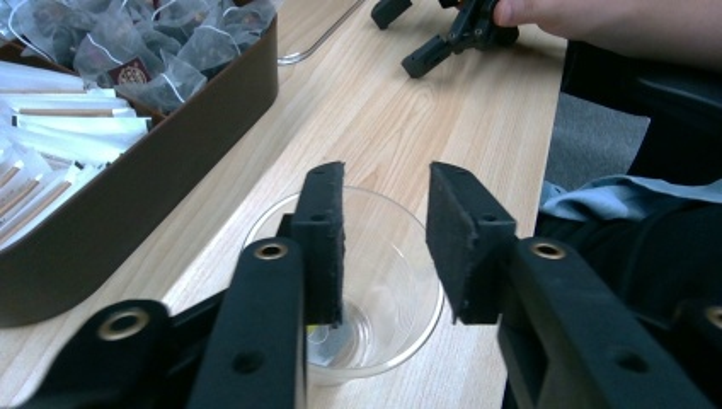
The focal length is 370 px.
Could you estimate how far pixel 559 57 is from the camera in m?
0.406

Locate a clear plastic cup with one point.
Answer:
[383,288]

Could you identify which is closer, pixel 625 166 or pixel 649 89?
pixel 649 89

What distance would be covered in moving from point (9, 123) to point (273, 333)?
0.225 metres

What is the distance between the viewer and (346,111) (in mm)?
307

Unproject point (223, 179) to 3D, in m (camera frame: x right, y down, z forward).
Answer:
(-0.094, -0.017, 0.252)

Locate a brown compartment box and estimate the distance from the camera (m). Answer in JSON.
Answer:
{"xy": [154, 179], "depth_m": 0.203}

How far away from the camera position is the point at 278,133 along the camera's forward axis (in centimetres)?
28.2

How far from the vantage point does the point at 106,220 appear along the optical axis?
0.600ft

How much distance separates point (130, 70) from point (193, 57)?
0.118 ft

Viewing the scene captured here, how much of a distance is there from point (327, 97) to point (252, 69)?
8.0cm

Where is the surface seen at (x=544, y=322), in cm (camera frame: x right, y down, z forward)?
(3.1, 2.0, 6.2)

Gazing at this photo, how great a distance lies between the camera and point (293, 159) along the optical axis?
0.889ft

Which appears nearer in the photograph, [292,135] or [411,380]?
[411,380]

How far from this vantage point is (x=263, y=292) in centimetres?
6.5

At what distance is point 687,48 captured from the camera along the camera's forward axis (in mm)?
333

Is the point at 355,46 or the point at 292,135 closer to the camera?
the point at 292,135

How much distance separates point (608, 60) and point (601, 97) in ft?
0.154

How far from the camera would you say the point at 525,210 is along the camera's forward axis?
279 mm
